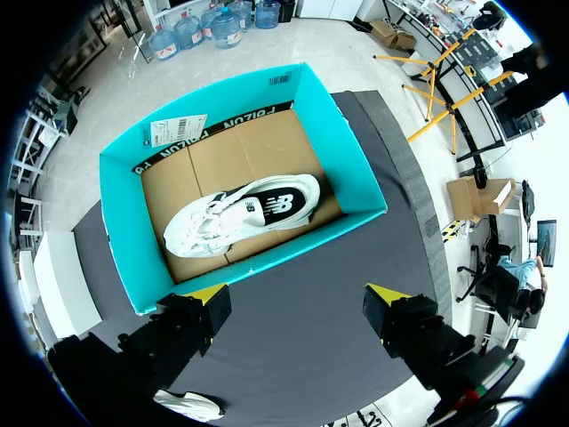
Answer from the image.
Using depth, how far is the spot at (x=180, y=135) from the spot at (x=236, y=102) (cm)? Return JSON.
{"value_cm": 12.8}

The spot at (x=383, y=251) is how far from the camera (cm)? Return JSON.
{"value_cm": 40.4}

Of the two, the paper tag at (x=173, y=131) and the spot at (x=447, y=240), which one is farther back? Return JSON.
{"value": "spot at (x=447, y=240)"}

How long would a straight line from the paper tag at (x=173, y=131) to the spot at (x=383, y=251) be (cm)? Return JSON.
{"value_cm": 51.3}

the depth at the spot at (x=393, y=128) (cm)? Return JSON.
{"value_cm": 43.7}

